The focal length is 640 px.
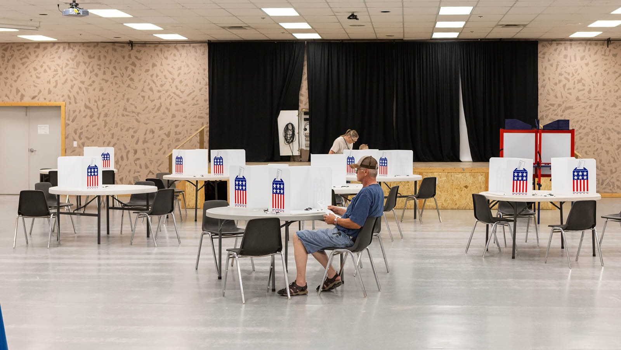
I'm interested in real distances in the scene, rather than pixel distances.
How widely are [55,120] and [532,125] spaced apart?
1133 centimetres

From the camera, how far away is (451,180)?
41.3 feet

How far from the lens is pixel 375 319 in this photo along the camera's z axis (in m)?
4.84

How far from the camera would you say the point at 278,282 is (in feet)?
20.1

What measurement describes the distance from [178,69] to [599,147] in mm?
9944

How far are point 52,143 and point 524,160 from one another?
467 inches

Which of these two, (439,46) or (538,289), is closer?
(538,289)

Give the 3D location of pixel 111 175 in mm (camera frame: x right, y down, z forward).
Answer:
(-3383, 17, 10984)

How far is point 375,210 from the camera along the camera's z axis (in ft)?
17.9

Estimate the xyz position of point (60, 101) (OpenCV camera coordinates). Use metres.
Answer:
(-5.98, -1.76, 15.41)

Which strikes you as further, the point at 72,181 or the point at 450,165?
the point at 450,165

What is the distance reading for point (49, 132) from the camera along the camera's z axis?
1562cm

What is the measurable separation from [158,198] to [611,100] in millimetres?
11142

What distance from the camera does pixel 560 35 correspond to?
46.7ft

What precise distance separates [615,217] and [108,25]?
9.91 metres

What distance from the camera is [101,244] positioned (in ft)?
27.2

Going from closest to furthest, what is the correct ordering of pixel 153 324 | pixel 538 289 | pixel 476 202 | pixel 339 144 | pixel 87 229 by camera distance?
pixel 153 324 → pixel 538 289 → pixel 476 202 → pixel 87 229 → pixel 339 144

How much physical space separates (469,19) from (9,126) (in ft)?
36.1

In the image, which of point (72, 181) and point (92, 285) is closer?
point (92, 285)

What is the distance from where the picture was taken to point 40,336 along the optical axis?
4.40m

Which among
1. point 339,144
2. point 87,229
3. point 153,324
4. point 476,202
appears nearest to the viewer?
point 153,324

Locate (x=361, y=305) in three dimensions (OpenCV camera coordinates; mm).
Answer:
(411, 1060, 5230)

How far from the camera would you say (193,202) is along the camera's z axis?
12844 millimetres
